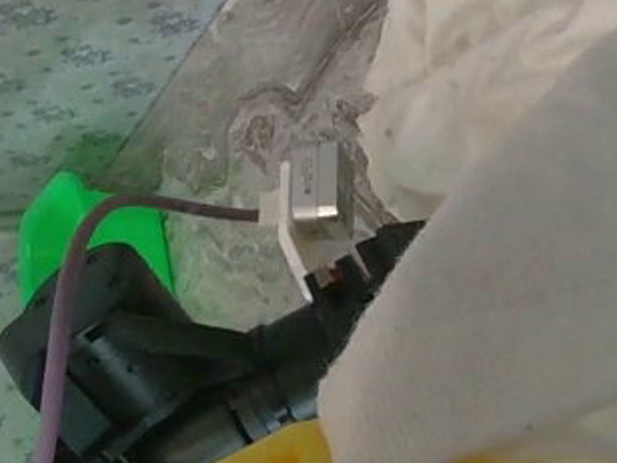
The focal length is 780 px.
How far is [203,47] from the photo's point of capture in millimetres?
725

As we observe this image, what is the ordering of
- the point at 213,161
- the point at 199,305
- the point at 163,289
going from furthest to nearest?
the point at 199,305 > the point at 213,161 > the point at 163,289

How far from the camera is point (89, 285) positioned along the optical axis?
12.93 inches

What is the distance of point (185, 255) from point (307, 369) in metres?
0.465

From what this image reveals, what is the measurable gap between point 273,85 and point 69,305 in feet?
1.141

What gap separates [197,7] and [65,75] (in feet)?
0.502

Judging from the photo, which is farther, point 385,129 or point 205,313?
point 205,313

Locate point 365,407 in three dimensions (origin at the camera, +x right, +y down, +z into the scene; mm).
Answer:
(6, 18, 83)

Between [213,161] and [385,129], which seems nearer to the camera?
[385,129]

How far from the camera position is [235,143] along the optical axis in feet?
2.267

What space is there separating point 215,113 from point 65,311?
1.392ft

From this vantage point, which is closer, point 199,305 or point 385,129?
point 385,129

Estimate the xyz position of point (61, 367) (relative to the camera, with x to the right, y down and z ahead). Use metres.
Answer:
(-0.094, 0.051, 0.305)

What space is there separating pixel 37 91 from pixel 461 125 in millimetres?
496

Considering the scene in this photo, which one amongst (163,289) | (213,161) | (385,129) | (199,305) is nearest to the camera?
(163,289)

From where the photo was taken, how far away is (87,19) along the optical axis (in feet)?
2.159

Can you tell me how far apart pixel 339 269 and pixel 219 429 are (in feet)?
0.286

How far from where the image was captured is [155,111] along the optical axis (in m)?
0.832

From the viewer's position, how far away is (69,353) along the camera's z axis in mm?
311

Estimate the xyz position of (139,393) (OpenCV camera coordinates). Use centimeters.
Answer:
(-6.8, 6.5, 32.4)

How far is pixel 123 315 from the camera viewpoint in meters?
0.316

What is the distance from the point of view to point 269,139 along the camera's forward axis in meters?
0.640

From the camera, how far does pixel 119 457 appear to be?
1.103 ft
